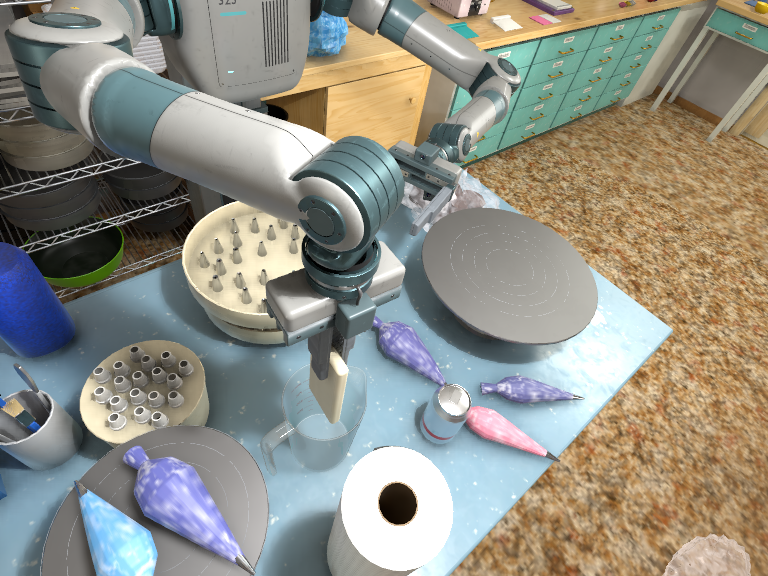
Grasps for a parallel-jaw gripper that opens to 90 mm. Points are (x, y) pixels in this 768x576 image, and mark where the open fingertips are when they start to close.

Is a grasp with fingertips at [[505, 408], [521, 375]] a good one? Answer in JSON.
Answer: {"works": true}

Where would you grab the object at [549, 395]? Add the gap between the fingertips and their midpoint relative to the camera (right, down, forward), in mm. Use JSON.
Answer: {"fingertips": [[535, 377], [542, 415]], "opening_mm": 80, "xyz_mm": [305, 212, 848]}

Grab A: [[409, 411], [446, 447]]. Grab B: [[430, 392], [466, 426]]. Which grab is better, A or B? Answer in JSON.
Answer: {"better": "B", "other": "misses"}

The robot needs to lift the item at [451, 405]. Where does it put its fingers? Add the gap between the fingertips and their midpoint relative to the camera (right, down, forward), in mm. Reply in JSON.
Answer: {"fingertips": [[426, 394], [471, 425]], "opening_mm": 87, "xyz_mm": [106, 200, 711]}

